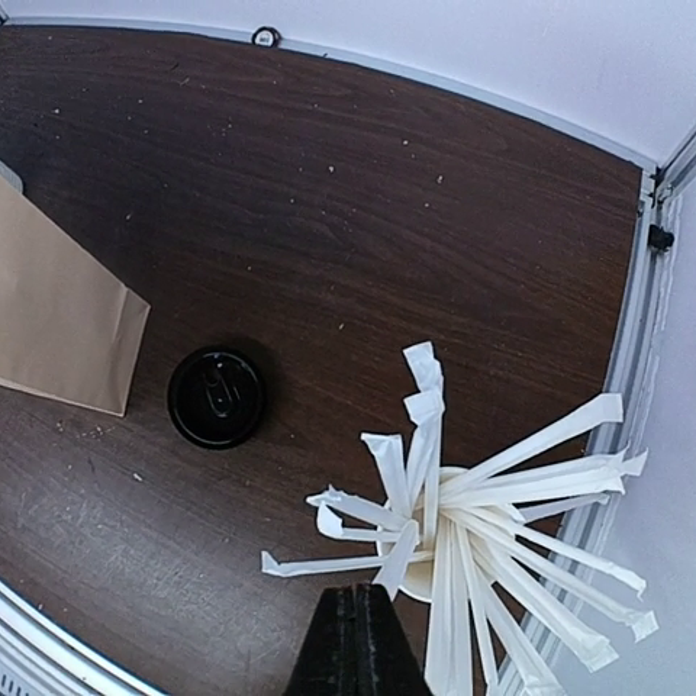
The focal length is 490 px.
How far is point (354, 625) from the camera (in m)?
0.07
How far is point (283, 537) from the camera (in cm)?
39.4
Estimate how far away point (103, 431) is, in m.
0.42
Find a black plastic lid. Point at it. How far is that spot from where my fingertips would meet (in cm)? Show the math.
Where the fingertips would meet: pixel (360, 607), depth ≈ 9.2 cm
Black plastic lid: pixel (216, 396), depth ≈ 42.0 cm
Ahead = object depth − fingertip depth = 42.0 − 9.2 = 32.8 cm
Right of the fingertips ≈ -12.1 cm
Down from the fingertips ≈ -0.9 cm
Distance = √(ahead² + right² + down²) = √(32.8² + (-12.1)² + (-0.9)²) = 35.0 cm
